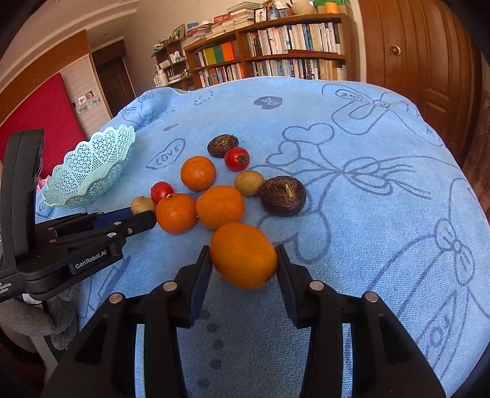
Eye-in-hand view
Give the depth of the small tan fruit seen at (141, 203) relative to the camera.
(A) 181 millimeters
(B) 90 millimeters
(A)
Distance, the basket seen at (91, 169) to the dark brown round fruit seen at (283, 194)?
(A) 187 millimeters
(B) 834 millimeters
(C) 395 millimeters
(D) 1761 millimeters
(C)
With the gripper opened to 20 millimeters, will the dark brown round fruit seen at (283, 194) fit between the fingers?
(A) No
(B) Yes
(A)
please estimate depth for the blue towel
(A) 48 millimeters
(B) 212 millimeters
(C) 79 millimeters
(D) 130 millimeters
(D)
